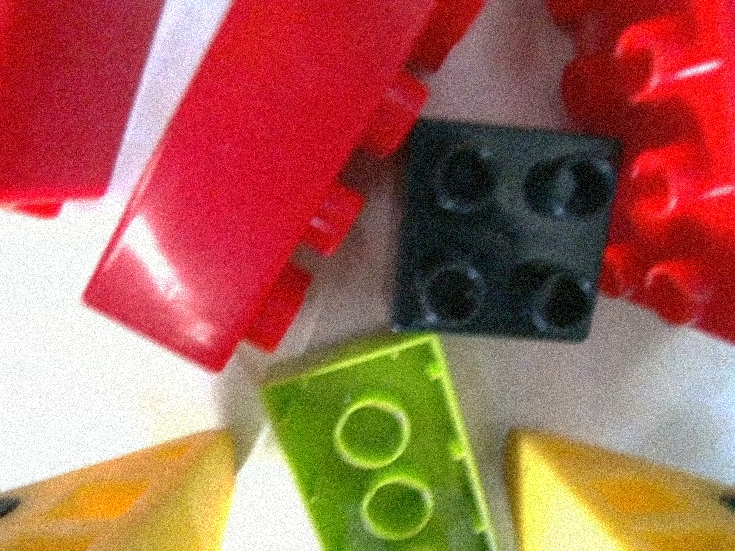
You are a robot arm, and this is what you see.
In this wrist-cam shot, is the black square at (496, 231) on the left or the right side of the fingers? With the gripper as reference, the black square at (496, 231) sits to the right.
